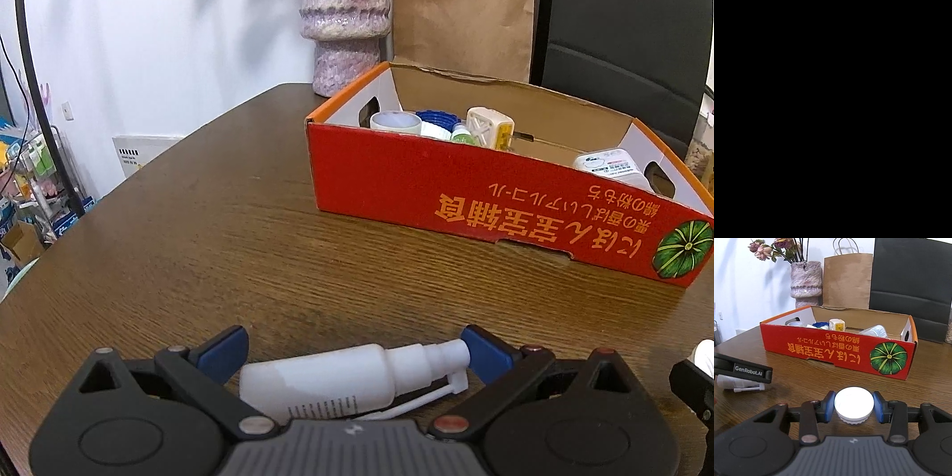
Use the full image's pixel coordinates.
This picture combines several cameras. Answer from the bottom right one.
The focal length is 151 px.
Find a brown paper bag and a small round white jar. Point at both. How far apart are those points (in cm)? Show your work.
Brown paper bag: pixel (848, 280), depth ≈ 48.9 cm
Small round white jar: pixel (853, 401), depth ≈ 12.7 cm
Offset in the image plane ≈ 32.2 cm
Depth offset = 48.9 - 12.7 = 36.2 cm
Straight-line distance = √(offset in the image plane² + depth offset²) = √(32.2² + 36.2²) = 48.4 cm
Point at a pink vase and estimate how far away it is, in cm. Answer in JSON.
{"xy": [806, 281], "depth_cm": 49.6}
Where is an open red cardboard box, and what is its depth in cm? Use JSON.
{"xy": [833, 350], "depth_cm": 26.1}
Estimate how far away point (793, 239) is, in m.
0.381
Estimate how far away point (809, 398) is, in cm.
20.2
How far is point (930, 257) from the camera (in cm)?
32.5
